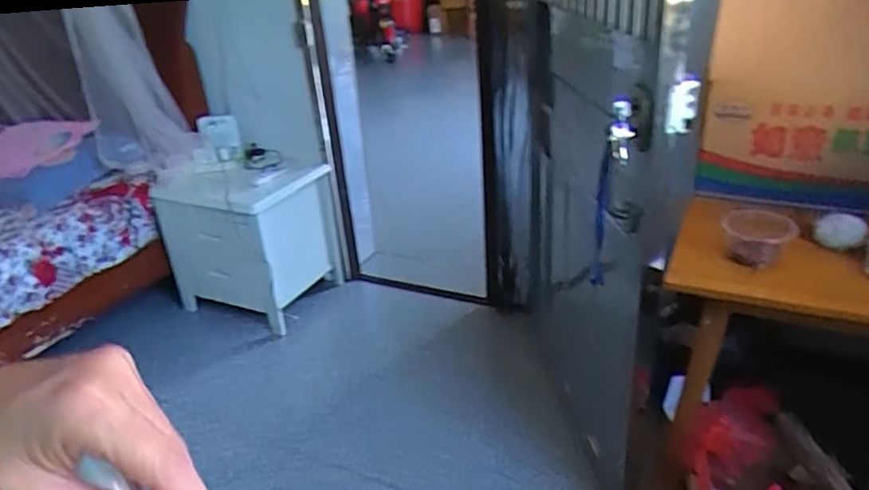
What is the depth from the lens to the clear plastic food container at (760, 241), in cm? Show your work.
Edges: (722, 229), (799, 229)
Physical size across the line of sight ≈ 13.7 cm
Size in pixels = 799 − 722 = 77 px
Focal length ≈ 620 px
Depth = focal length × physical size ÷ size in pixels = 620 × 13.7 ÷ 77 = 110.3 cm
